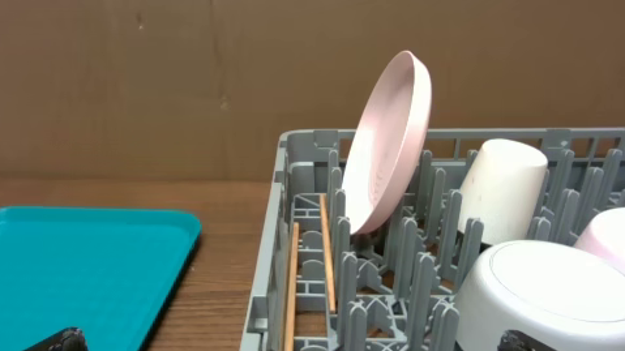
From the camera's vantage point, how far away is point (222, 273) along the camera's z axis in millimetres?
421

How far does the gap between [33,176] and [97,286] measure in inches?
14.96

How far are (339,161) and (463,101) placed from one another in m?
0.192

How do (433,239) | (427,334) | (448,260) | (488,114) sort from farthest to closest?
1. (488,114)
2. (433,239)
3. (448,260)
4. (427,334)

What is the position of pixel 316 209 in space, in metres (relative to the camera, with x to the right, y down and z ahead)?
(0.004, 0.041, 0.509)

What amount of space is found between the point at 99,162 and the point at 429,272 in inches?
21.85

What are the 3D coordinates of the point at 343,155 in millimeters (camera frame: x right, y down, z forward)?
(39, -25, 552)

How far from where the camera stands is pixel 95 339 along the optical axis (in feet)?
1.085

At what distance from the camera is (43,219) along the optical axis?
20.33 inches

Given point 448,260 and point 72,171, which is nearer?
point 448,260

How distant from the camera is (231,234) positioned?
0.494 metres

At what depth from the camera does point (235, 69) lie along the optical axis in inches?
22.84

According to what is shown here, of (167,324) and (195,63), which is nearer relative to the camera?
(167,324)

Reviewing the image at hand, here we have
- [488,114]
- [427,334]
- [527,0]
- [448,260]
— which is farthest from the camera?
[488,114]

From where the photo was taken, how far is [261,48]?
0.568m

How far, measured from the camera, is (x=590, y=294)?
0.808ft

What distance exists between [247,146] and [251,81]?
0.315 ft

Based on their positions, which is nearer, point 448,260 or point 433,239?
point 448,260

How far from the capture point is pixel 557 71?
565 millimetres

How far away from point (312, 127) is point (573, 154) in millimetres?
332

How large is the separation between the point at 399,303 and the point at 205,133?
1.276 feet

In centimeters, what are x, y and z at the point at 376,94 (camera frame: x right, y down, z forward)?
(7.0, -9.0, 48.1)

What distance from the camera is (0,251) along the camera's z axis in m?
0.453
